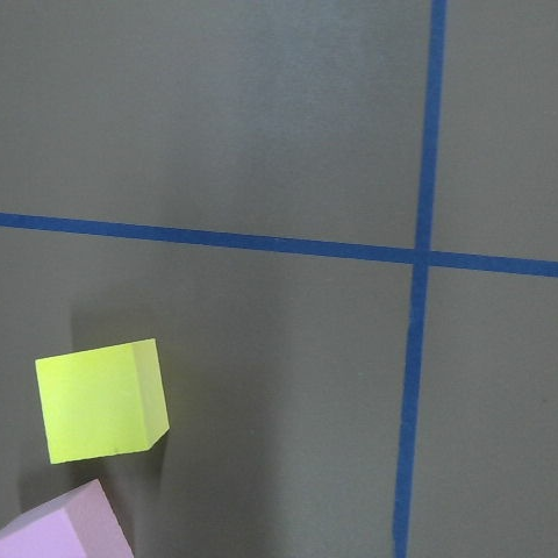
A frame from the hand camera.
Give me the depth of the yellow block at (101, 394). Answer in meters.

~0.315 meters

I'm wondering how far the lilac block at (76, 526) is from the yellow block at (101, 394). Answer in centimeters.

~7.9 centimeters

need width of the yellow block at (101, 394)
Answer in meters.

~0.077 meters

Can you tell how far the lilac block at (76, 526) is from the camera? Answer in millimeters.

~316 millimeters

